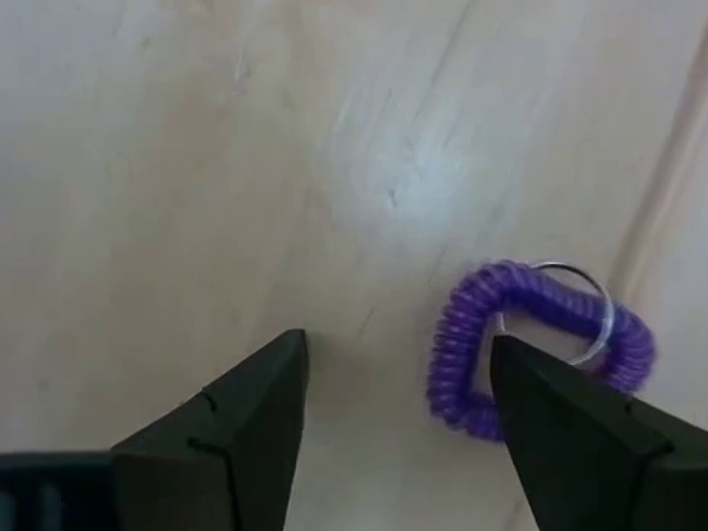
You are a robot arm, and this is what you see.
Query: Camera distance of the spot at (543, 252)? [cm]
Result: 11.3
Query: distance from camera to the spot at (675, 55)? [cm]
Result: 11.0
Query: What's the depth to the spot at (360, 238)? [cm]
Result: 10.7
